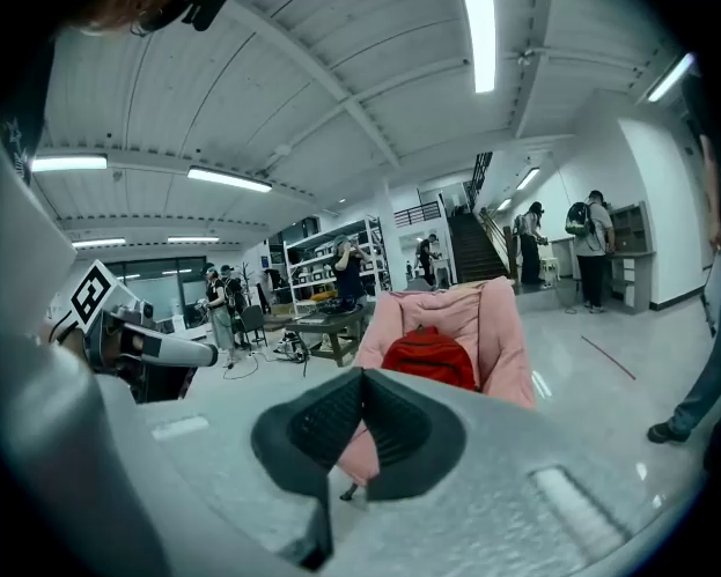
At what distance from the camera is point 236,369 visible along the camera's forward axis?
84.52 inches

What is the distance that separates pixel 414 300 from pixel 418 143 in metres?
2.869

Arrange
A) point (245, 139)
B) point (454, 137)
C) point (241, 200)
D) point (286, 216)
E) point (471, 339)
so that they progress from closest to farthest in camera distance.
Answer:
point (471, 339), point (245, 139), point (454, 137), point (241, 200), point (286, 216)

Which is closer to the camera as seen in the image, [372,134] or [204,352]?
[204,352]

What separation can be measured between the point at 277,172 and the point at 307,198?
39.70 inches

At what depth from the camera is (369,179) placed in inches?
117.26

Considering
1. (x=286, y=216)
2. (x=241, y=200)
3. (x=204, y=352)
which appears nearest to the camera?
(x=204, y=352)

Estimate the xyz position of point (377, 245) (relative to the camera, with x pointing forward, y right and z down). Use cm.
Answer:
(286.3, 29.0, -71.4)

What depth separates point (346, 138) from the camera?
201.8 centimetres

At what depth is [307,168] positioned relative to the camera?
2.557 m

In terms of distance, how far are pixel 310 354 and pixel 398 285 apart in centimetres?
191.6

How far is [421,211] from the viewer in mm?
5087

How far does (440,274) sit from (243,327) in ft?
15.691

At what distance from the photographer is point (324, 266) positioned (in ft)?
11.152

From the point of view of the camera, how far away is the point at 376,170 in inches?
113.30

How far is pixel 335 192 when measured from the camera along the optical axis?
3.381 m

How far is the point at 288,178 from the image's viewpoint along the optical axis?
271.8 cm

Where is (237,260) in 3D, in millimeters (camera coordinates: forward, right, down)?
(4890, -3915, -875)

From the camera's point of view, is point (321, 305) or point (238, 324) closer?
point (321, 305)

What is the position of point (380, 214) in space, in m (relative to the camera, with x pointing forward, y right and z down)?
(2.990, 0.355, -1.328)

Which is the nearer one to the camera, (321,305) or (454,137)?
(321,305)

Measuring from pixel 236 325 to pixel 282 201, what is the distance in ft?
9.073

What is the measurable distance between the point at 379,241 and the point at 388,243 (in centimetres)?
16.8
